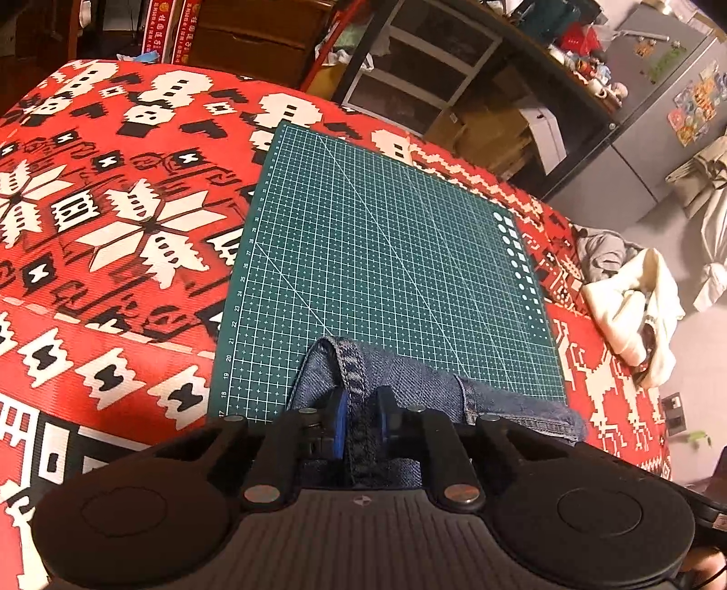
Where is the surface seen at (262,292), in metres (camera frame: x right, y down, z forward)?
(-0.060, -0.014, 0.193)

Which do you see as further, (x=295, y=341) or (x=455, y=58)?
(x=455, y=58)

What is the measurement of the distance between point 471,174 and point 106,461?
466 mm

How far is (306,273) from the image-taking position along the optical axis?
0.214m

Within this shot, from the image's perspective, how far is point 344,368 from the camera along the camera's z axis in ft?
0.529

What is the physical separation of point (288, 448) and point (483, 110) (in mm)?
1496

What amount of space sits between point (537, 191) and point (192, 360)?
4.839 ft

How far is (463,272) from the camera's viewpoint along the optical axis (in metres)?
0.286

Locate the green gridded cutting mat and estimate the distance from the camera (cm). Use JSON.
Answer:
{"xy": [386, 253], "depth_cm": 25.5}

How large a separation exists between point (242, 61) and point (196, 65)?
0.675 feet

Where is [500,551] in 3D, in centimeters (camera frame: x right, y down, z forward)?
(2.3, 3.9, 4.3)

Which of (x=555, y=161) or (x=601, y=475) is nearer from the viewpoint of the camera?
(x=601, y=475)

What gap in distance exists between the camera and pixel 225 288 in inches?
7.37

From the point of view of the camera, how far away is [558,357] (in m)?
0.294

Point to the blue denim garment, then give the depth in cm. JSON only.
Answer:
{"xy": [409, 386], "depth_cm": 17.1}

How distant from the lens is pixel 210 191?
8.34 inches

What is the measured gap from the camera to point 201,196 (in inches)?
8.15

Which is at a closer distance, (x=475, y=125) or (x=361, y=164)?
(x=361, y=164)

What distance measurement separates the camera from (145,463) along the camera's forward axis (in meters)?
0.061
